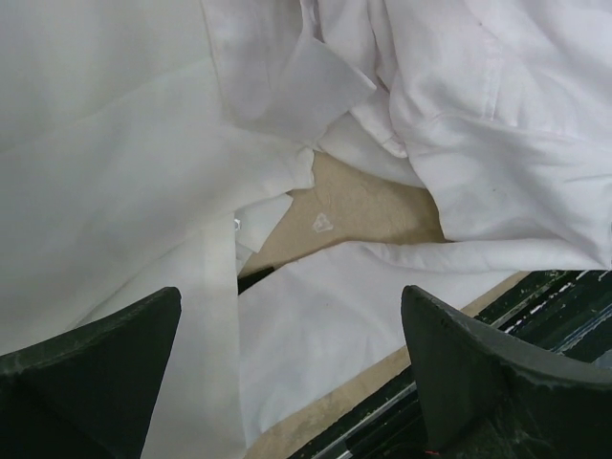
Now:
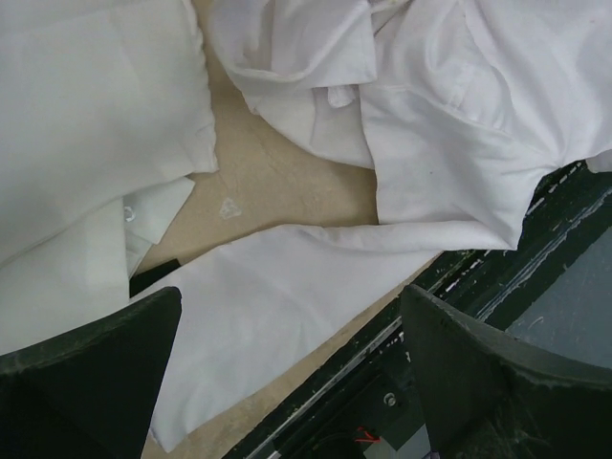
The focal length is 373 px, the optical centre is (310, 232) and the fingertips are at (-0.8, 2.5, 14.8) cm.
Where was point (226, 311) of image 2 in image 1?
[297, 321]
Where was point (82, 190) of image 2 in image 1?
[203, 205]
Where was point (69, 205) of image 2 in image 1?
[191, 218]
